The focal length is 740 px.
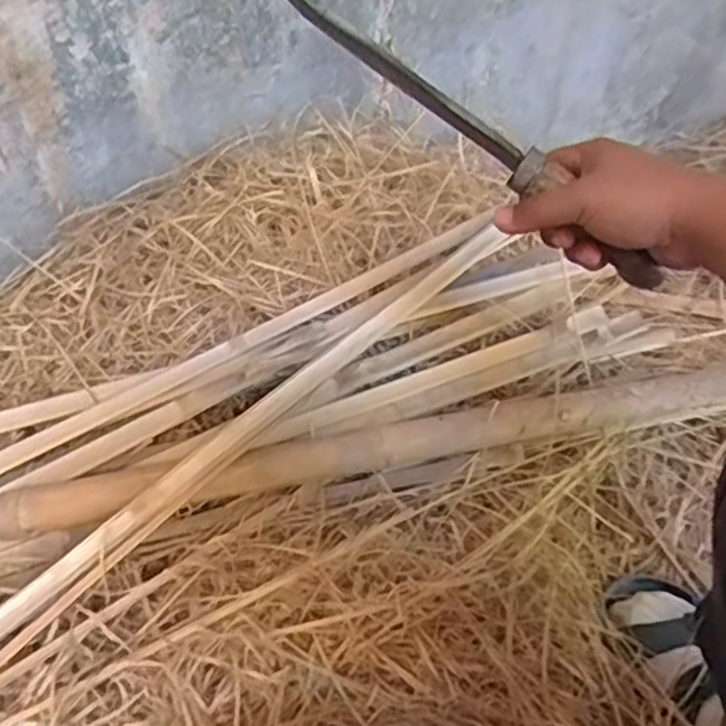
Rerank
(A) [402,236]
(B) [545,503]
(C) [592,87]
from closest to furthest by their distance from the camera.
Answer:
(B) [545,503], (A) [402,236], (C) [592,87]

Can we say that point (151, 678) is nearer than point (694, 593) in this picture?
Yes

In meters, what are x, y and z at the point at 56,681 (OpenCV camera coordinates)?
(-0.249, 0.259, 0.618)

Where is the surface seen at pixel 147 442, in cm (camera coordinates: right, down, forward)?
(-20.9, 7.7, 72.9)

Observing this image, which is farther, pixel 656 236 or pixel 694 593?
pixel 694 593

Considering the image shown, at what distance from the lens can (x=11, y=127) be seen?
26.53 inches

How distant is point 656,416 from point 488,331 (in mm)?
192

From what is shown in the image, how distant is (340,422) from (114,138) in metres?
0.360

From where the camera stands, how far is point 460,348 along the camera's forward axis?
2.684ft

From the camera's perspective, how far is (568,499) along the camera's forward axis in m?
0.746

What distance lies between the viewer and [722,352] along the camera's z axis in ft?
2.792

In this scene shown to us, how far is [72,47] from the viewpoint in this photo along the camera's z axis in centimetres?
65.0

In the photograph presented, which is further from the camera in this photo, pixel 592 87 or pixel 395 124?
pixel 592 87

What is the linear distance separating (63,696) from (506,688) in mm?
364

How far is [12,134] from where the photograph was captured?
67.9 centimetres

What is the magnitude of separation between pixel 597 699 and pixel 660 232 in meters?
0.441

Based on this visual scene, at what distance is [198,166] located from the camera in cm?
78.1

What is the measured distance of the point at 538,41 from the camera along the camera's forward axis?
890 millimetres

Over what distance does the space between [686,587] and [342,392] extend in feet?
1.324

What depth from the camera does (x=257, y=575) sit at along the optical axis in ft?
2.198

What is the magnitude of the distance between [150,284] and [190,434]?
0.161 meters

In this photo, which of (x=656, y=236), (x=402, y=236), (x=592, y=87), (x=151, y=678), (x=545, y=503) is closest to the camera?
(x=656, y=236)

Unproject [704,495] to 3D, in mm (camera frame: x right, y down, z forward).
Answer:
(364, 142, 791)
